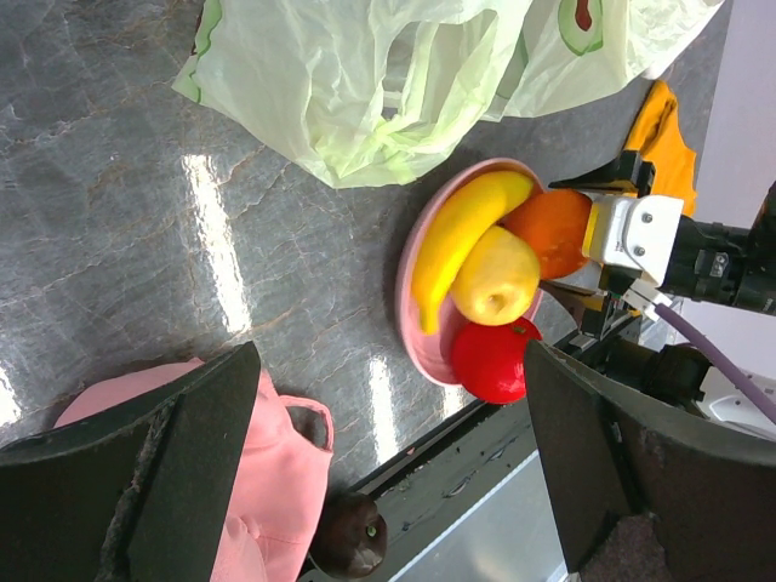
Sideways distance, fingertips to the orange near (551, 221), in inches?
In the left-right direction, the orange near (551, 221) is displaced from the claw by 5.2 inches to the right.

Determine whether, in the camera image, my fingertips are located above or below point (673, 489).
In the camera image, the fingertips are above point (673, 489).

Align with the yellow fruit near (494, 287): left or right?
In the photo, the yellow fruit near (494, 287) is found to the right of the gripper.

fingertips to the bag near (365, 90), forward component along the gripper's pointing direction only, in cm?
The forward offset of the bag near (365, 90) from the gripper's fingertips along the gripper's axis is 9.7 centimeters.

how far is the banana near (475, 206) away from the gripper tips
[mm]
Measured from the fingertips, the banana near (475, 206) is 236 millimeters away.

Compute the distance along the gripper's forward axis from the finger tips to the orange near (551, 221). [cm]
For the fingertips to be even with the orange near (551, 221), the arm must advance 21.6 centimeters.

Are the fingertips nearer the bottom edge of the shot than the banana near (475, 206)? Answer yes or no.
Yes.

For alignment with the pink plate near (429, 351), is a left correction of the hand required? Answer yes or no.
no

